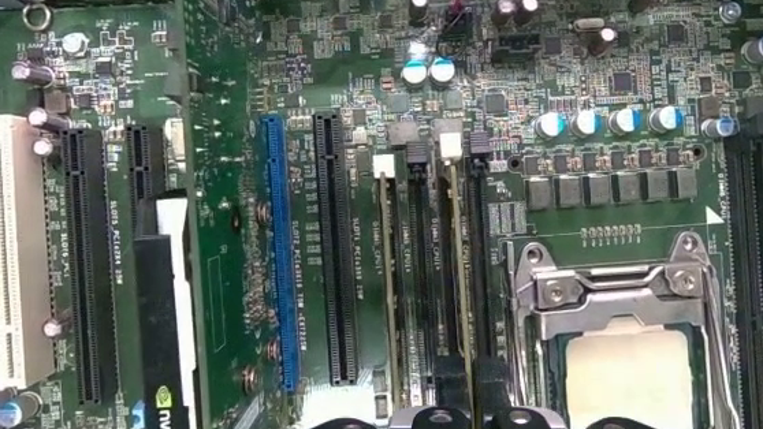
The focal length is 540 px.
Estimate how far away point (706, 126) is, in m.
0.192
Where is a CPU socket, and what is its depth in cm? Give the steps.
Position in the image: (622, 372)
Opposite edges: (511, 358), (726, 343)
Size in pixels = sqrt((726 - 511)^2 + (358 - 343)^2) = 216 px
True size ≈ 7.6 cm
Depth = focal length * true size / size in pixels = 540 * 7.6 / 216 = 19.0 cm
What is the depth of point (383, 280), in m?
0.183
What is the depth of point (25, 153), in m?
0.172
